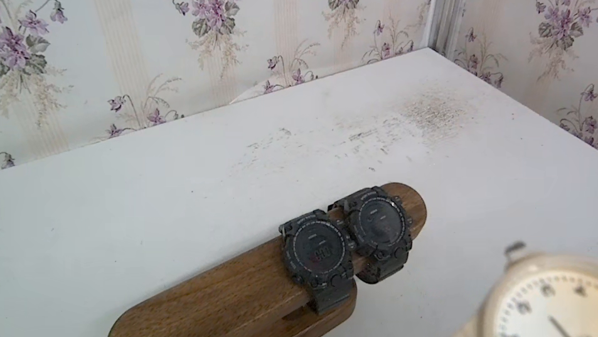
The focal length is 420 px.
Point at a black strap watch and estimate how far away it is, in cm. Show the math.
Pixel: (318, 243)
Opposite edges: (289, 274), (353, 245)
Size in the image = sqrt((353 - 289)**2 + (274 - 245)**2) = 70 px
Physical size ~ 5.0 cm
Depth = focal length * physical size / size in the image = 420 * 5.0 / 70 = 30.0 cm
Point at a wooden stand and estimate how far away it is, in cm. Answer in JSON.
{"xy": [239, 314], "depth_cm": 27.9}
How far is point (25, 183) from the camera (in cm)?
47.2
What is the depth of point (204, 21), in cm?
57.3
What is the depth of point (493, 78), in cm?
78.1
